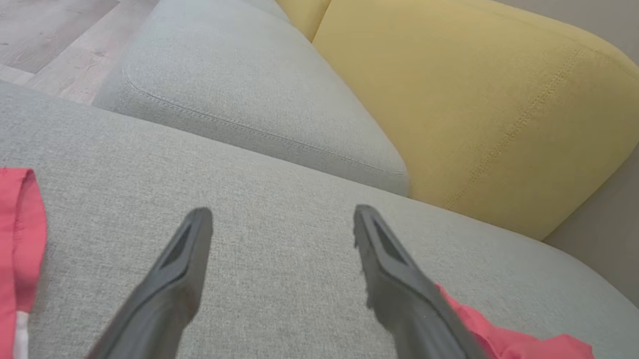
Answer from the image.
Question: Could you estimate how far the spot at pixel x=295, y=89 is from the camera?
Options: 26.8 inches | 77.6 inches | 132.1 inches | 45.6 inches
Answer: 26.8 inches

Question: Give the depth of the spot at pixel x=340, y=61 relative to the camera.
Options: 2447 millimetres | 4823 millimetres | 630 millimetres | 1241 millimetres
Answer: 1241 millimetres

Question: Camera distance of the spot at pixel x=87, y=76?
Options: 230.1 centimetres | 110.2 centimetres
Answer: 110.2 centimetres

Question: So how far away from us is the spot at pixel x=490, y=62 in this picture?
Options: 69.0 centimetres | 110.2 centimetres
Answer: 69.0 centimetres

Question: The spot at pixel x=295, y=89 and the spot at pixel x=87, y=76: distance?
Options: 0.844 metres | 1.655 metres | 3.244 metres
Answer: 0.844 metres

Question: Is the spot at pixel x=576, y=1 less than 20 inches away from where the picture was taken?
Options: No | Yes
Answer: No

